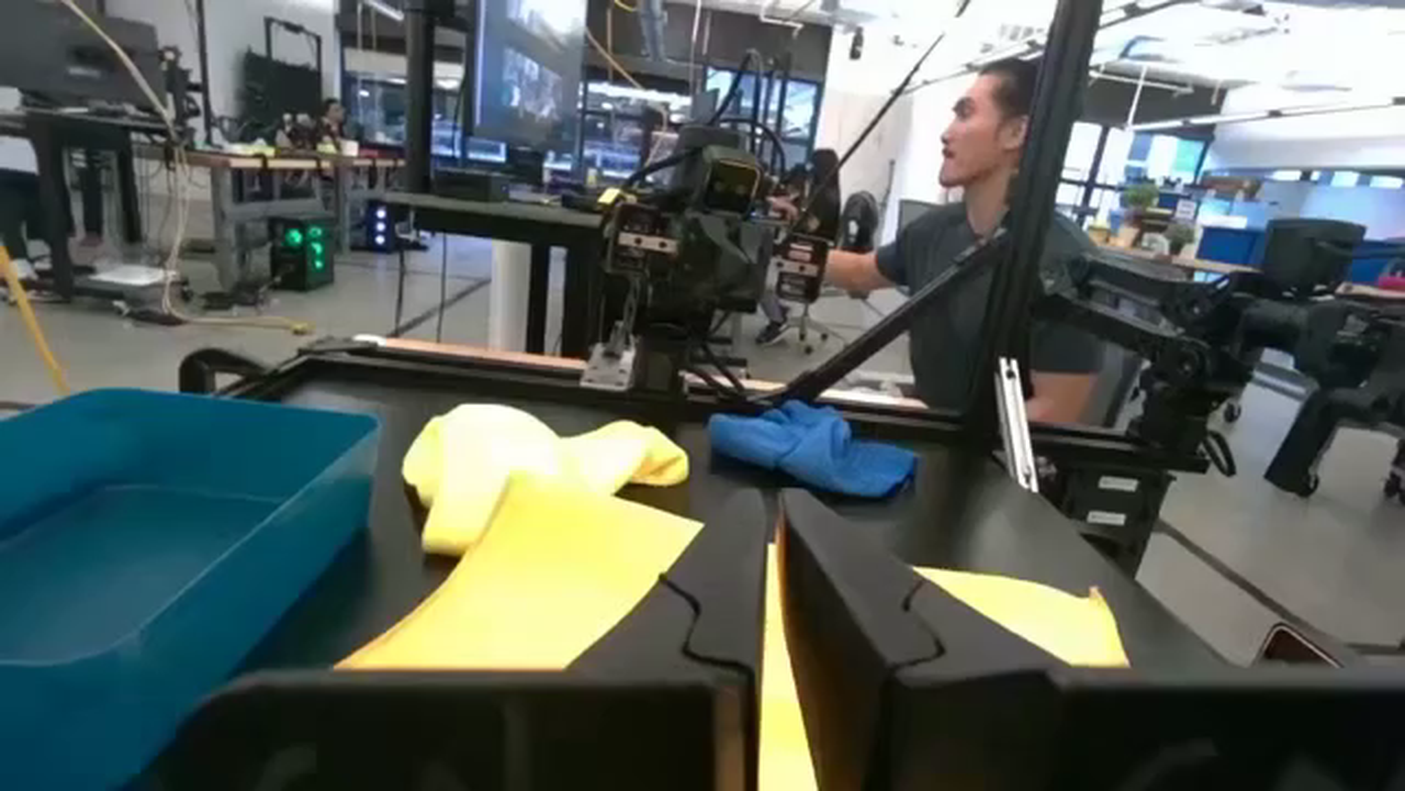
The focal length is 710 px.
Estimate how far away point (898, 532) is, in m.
0.553
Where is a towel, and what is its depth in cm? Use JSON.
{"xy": [797, 440], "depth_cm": 64.3}
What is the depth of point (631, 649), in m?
0.061
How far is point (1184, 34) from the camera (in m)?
4.341
